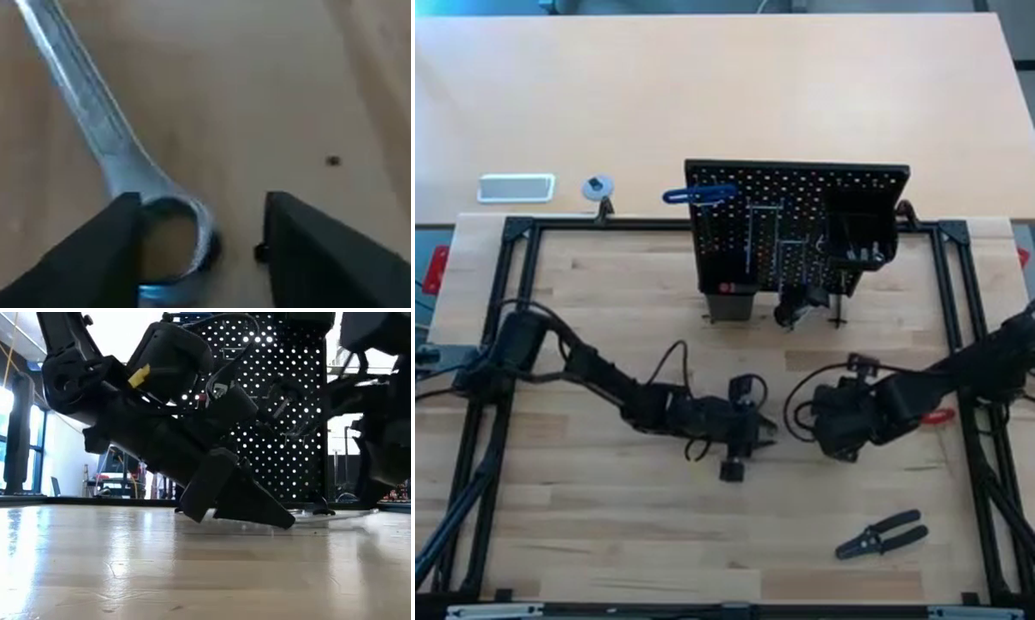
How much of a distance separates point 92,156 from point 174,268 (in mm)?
38

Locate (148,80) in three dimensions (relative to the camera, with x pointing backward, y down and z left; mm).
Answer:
(-148, -21, 16)

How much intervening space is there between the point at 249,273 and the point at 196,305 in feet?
0.04

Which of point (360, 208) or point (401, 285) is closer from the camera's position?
point (401, 285)

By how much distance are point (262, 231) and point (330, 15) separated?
72mm

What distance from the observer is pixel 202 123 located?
0.14 meters

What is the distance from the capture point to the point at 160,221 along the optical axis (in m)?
0.12

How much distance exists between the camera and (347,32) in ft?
0.50

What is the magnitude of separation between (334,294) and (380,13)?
4.02 inches

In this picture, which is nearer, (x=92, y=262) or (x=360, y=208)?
(x=92, y=262)

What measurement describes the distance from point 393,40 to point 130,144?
0.08 meters

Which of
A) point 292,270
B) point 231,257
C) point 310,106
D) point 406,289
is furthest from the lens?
point 310,106

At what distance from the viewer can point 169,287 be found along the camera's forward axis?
11.2 cm

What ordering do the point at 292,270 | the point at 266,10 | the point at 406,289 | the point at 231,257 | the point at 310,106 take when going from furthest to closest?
the point at 266,10
the point at 310,106
the point at 231,257
the point at 292,270
the point at 406,289

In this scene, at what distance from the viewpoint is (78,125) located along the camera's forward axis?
140 millimetres

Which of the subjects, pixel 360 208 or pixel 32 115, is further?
pixel 32 115

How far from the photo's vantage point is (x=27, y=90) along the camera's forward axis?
150 millimetres

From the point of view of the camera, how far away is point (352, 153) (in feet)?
0.42

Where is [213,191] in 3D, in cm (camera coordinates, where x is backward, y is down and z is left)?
(-12.5, 0.8, -0.1)

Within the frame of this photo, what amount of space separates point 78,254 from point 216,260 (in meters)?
0.04

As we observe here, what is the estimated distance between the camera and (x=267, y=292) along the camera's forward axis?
110mm

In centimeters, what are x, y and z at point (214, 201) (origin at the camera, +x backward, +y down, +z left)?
(-12.3, 1.1, -0.2)

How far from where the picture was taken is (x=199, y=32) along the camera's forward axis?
0.16 m
